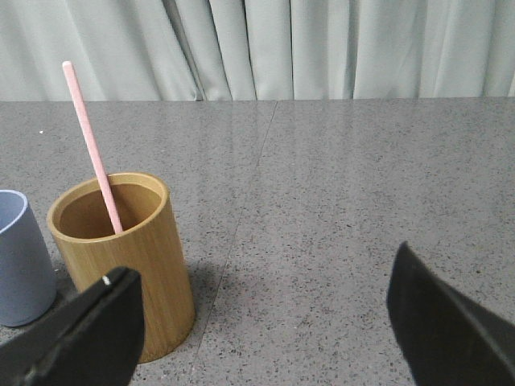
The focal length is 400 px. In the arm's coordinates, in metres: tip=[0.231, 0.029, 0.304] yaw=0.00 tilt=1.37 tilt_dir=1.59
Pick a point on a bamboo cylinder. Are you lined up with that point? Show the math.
Bamboo cylinder: at (149, 247)
Going straight down, the gripper lands: below the image
Gap right in the image ≈ -0.083 m
Gap up in the image ≈ 0.120 m
Image right, in the arm's axes = (cos(yaw), sin(yaw)) = (cos(0.00), sin(0.00)) = (1.000, 0.000)
Image up, in the arm's axes = (-sin(yaw), cos(yaw)) = (0.000, 1.000)
Move = gap right * image right + gap up * image up = -0.083 * (1.000, 0.000) + 0.120 * (0.000, 1.000) = (-0.083, 0.120) m
Goal = tip + move = (0.231, 0.029) + (-0.083, 0.120) = (0.148, 0.149) m
Distance to move = sqrt((-0.083)^2 + 0.120^2) = 0.146 m
Lined up (within 0.02 m)? 0.146 >= 0.02, so no
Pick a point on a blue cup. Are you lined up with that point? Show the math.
Blue cup: at (27, 277)
Going straight down, the gripper lands: below the image
Gap right in the image ≈ -0.209 m
Gap up in the image ≈ 0.158 m
Image right, in the arm's axes = (cos(yaw), sin(yaw)) = (cos(0.00), sin(0.00)) = (1.000, 0.000)
Image up, in the arm's axes = (-sin(yaw), cos(yaw)) = (0.000, 1.000)
Move = gap right * image right + gap up * image up = -0.209 * (1.000, 0.000) + 0.158 * (0.000, 1.000) = (-0.209, 0.158) m
Goal = tip + move = (0.231, 0.029) + (-0.209, 0.158) = (0.022, 0.187) m
Distance to move = sqrt((-0.209)^2 + 0.158^2) = 0.262 m
Lined up (within 0.02 m)? 0.262 >= 0.02, so no
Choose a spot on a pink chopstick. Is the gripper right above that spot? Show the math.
Pink chopstick: at (68, 70)
Going straight down, the gripper lands: below the image
Gap right in the image ≈ -0.138 m
Gap up in the image ≈ 0.210 m
Image right, in the arm's axes = (cos(yaw), sin(yaw)) = (cos(0.00), sin(0.00)) = (1.000, 0.000)
Image up, in the arm's axes = (-sin(yaw), cos(yaw)) = (0.000, 1.000)
Move = gap right * image right + gap up * image up = -0.138 * (1.000, 0.000) + 0.210 * (0.000, 1.000) = (-0.138, 0.210) m
Goal = tip + move = (0.231, 0.029) + (-0.138, 0.210) = (0.093, 0.239) m
Distance to move = sqrt((-0.138)^2 + 0.210^2) = 0.251 m
Lined up (within 0.02 m)? 0.251 >= 0.02, so no
